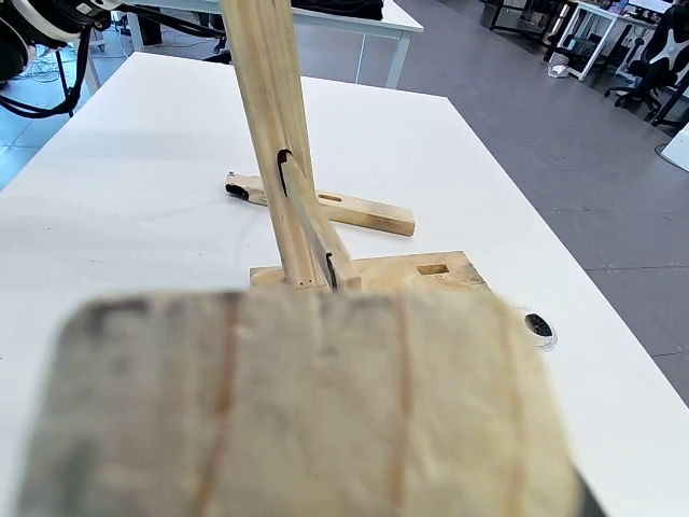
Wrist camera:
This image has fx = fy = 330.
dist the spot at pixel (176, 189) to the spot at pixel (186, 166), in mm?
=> 50 millimeters
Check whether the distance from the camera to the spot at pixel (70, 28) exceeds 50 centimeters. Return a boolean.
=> false
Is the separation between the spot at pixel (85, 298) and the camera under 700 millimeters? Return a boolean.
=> true
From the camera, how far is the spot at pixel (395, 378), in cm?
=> 9.0 centimeters
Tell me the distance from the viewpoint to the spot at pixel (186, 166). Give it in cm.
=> 41.6 centimeters
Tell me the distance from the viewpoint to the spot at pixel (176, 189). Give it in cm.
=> 38.4 centimeters
